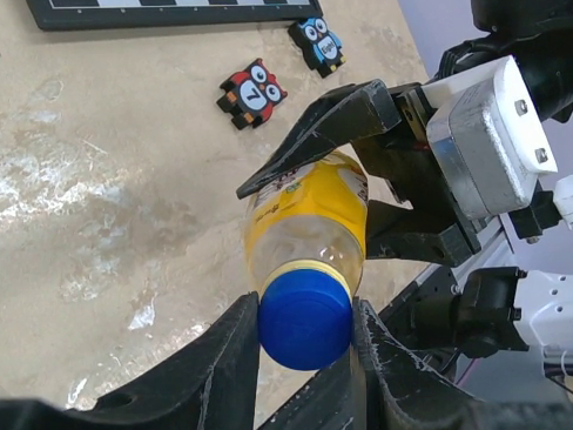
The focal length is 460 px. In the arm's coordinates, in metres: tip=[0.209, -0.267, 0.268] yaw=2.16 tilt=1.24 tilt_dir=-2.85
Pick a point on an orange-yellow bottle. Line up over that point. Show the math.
Orange-yellow bottle: pixel (304, 239)
Where the gripper would land: (303, 303)
Gap right in the picture ~ 0.013 m
Gap up in the picture ~ 0.027 m
Picture right, in the arm's axes = (cos(yaw), sin(yaw)) = (cos(2.16), sin(2.16)) = (-0.556, 0.831)
Picture up, in the arm's axes = (-sin(yaw), cos(yaw)) = (-0.831, -0.556)
Move = gap right * picture right + gap up * picture up = 0.013 * (-0.556, 0.831) + 0.027 * (-0.831, -0.556) = (-0.030, -0.004) m
Goal = tip + move = (0.209, -0.267) + (-0.030, -0.004) = (0.179, -0.271) m
Length of the move = sqrt((-0.030)**2 + (-0.004)**2) = 0.030 m
Lined up to begin with (within 0.02 m)? 0.030 >= 0.02, so no
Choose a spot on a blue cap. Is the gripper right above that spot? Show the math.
Blue cap: pixel (304, 309)
Where the gripper would land: (303, 303)
Gap right in the picture ~ -0.004 m
Gap up in the picture ~ -0.003 m
Picture right, in the arm's axes = (cos(yaw), sin(yaw)) = (cos(2.16), sin(2.16)) = (-0.556, 0.831)
Picture up, in the arm's axes = (-sin(yaw), cos(yaw)) = (-0.831, -0.556)
Move = gap right * picture right + gap up * picture up = -0.004 * (-0.556, 0.831) + (-0.003) * (-0.831, -0.556) = (0.005, -0.002) m
Goal = tip + move = (0.209, -0.267) + (0.005, -0.002) = (0.214, -0.269) m
Length of the move = sqrt(0.005**2 + (-0.002)**2) = 0.005 m
Lined up (within 0.02 m)? 0.005 < 0.02, so yes
